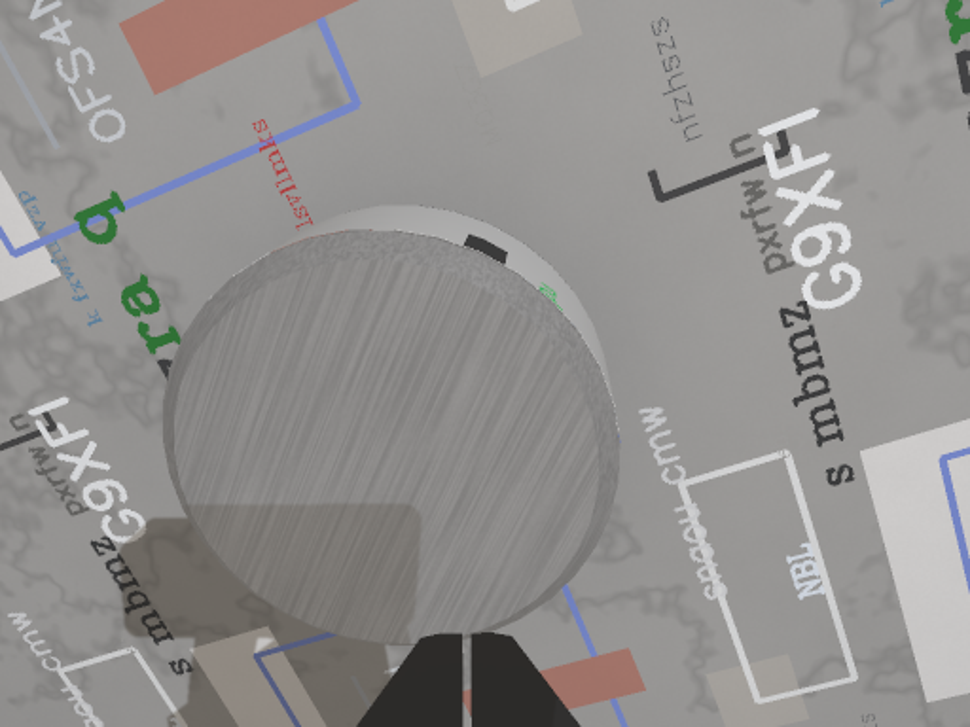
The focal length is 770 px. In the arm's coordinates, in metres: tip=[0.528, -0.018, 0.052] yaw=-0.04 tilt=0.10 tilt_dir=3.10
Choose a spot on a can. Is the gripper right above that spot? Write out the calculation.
Can: pixel (395, 426)
Where the gripper would land: (498, 421)
Gap right in the picture ≈ -0.019 m
Gap up in the picture ≈ -0.002 m
Picture right, in the arm's axes = (cos(yaw), sin(yaw)) = (cos(-0.04), sin(-0.04)) = (0.999, -0.040)
Picture up, in the arm's axes = (-sin(yaw), cos(yaw)) = (0.040, 0.999)
Move = gap right × picture right + gap up × picture up = -0.019 × (0.999, -0.040) + (-0.002) × (0.040, 0.999) = (-0.019, -0.001) m
Goal = tip + move = (0.528, -0.018) + (-0.019, -0.001) = (0.509, -0.019) m
Distance to move = √((-0.019)² + (-0.001)²) = 0.019 m
Lined up (within 0.02 m)? 0.019 < 0.02, so yes
